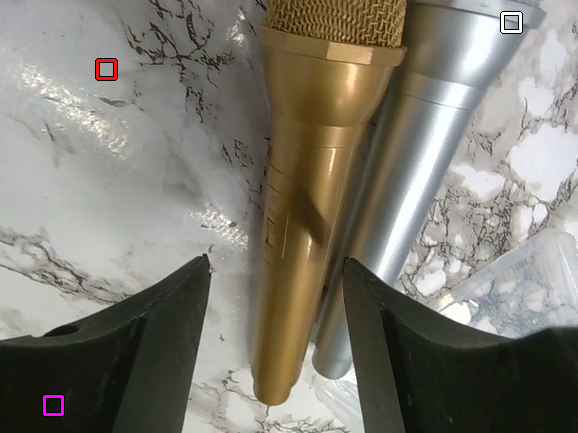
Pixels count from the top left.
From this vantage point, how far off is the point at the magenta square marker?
5.5 cm.
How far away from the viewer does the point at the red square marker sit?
13.0 cm.
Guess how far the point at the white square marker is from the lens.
11.3 cm.
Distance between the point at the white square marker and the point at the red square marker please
14.1 cm.
